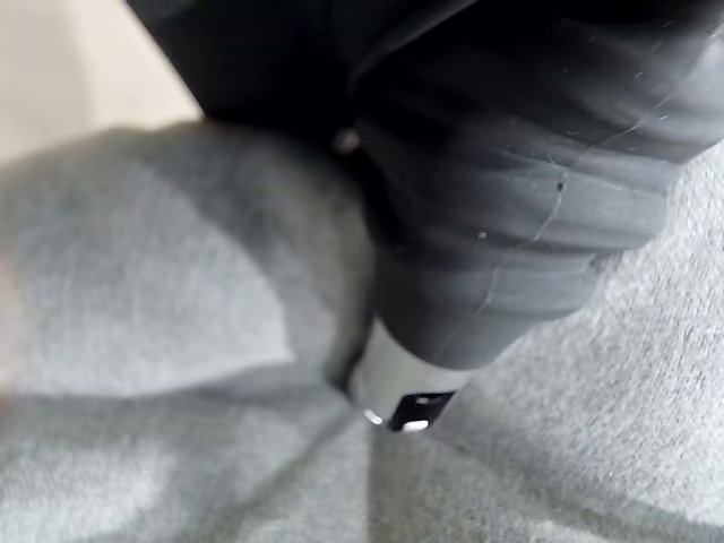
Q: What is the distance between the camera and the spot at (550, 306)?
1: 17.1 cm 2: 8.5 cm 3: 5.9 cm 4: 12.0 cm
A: 2
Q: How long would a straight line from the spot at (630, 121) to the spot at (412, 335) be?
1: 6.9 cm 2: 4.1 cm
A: 1
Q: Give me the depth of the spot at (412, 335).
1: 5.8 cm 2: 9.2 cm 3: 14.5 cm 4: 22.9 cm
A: 2
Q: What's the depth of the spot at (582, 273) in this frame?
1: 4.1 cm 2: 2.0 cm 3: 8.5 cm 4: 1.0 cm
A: 3
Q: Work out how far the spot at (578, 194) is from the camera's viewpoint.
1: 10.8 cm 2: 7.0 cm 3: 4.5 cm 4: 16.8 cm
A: 2
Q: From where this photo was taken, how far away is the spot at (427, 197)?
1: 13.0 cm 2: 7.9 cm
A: 2
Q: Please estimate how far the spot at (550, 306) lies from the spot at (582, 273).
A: 1.1 cm
